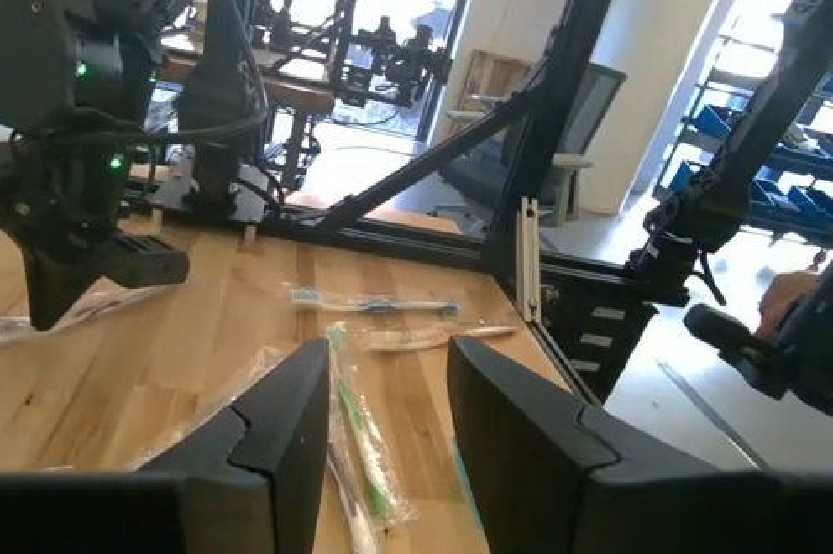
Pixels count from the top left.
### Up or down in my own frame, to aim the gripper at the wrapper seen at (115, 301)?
Down.

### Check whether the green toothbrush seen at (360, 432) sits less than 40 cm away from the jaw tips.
Yes.

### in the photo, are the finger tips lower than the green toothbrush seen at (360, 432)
No.

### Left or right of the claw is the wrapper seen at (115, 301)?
Left.

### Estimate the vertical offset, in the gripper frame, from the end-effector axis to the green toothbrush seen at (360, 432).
18.5 cm down.

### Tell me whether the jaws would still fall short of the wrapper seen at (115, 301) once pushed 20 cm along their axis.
Yes.

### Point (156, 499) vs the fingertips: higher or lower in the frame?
Lower.

